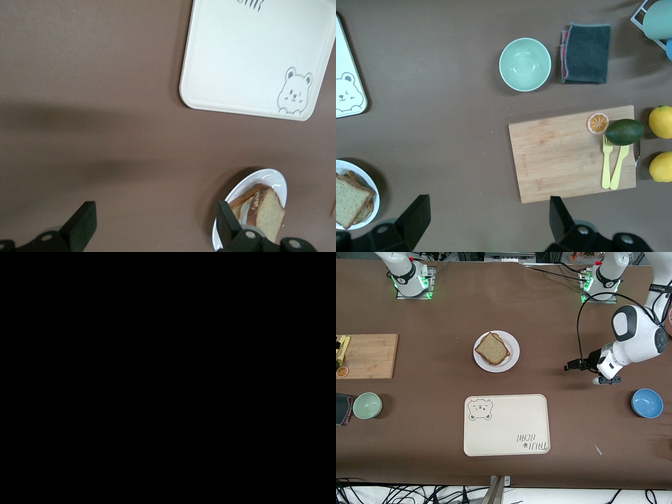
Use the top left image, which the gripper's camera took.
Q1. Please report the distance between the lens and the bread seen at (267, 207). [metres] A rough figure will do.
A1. 0.41 metres.

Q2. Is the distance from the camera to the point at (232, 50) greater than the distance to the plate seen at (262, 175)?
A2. Nope.

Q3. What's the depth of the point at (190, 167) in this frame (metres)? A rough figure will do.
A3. 0.37 metres.

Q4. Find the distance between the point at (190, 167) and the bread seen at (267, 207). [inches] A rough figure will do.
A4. 8 inches.

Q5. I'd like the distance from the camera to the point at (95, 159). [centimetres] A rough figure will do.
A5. 28 centimetres.

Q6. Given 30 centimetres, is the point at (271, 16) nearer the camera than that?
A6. Nope.

